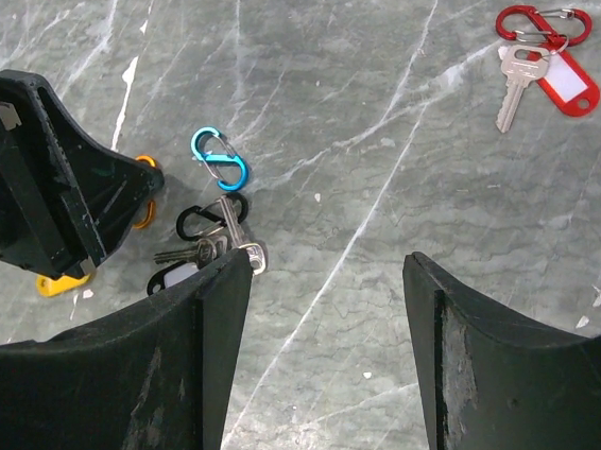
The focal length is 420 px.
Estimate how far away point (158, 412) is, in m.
0.074
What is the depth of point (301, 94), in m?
0.274
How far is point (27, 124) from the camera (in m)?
0.168
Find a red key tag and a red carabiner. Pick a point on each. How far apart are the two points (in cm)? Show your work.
Red key tag: at (566, 83), depth ~ 23.3 cm
Red carabiner: at (529, 12), depth ~ 24.4 cm
Gap across the image ~ 4.8 cm
Depth gap = 24.4 - 23.3 = 1.1 cm
Total distance = sqrt(gap across the image**2 + depth gap**2) = sqrt(4.8**2 + 1.1**2) = 4.9 cm
